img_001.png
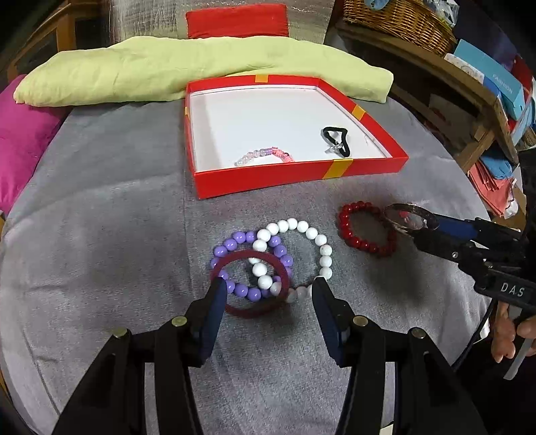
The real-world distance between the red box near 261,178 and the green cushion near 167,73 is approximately 28 cm.
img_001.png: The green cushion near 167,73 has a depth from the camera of 24 cm.
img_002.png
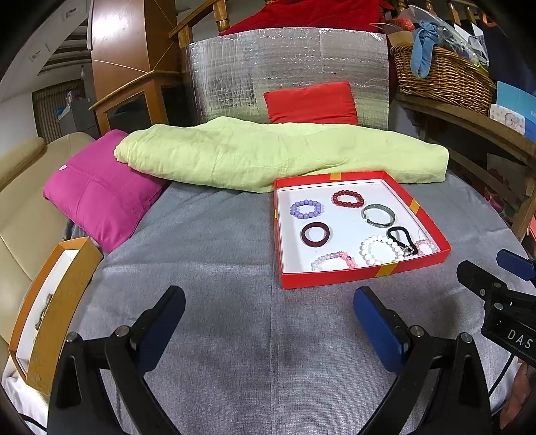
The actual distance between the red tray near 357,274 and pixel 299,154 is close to 30 cm.
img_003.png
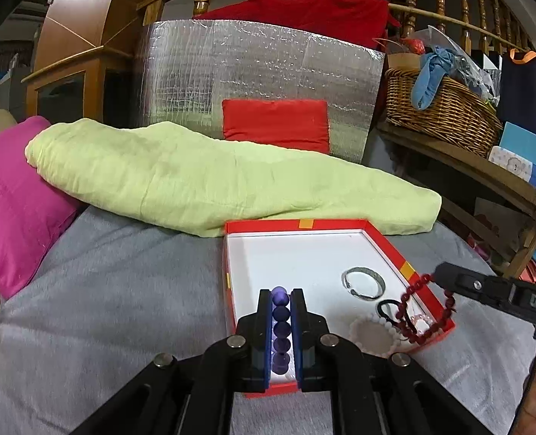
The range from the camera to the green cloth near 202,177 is 37 cm.
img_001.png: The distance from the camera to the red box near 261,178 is 18 cm.
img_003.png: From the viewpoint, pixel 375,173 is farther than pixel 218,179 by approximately 12 cm.
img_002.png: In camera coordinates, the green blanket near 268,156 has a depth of 43 cm.
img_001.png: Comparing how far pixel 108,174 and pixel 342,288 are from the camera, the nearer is pixel 342,288.
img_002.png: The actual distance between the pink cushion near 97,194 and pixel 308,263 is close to 50 cm.
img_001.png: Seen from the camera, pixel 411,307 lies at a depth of 14 cm.
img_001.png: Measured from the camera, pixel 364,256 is 16 cm away.
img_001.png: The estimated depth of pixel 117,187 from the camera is 17 cm.
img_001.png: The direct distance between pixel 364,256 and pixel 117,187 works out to 25 cm.
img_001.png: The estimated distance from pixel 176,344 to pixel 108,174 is 22 cm.
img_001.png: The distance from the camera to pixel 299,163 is 17 cm.
